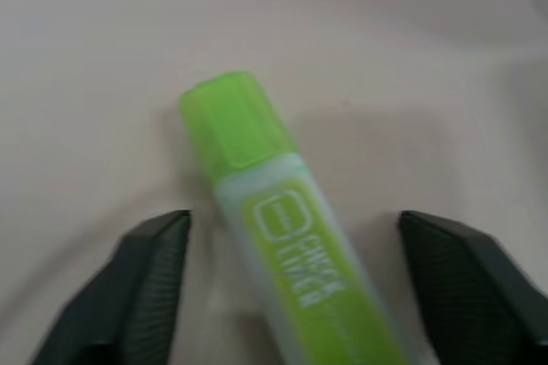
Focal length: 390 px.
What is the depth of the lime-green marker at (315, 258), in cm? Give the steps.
Real size ≈ 2.1 cm
Endpoints: (259, 288), (348, 241)
Size in the image = √((348 - 259)² + (288 - 241)²) = 101 px
Depth = focal length · real size / size in the image = 390 · 2.1 / 101 = 8.1 cm
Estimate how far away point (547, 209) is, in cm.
10.2
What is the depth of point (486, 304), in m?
0.064
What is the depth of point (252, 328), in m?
0.093
